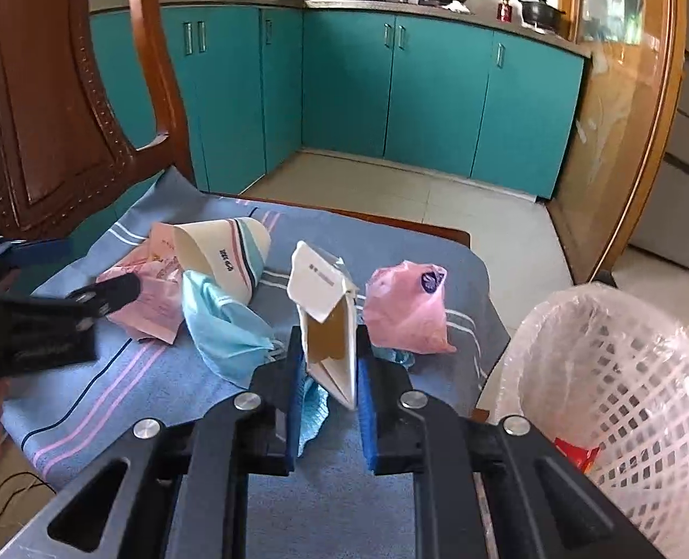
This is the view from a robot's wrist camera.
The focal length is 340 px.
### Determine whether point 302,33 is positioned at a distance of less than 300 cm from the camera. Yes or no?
Yes

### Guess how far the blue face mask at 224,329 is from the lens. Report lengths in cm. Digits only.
19.0

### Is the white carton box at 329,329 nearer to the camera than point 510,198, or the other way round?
white carton box at 329,329

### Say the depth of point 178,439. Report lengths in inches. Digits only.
2.6

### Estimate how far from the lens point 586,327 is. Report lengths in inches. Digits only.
10.0

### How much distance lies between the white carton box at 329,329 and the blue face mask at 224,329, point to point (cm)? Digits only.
10.2

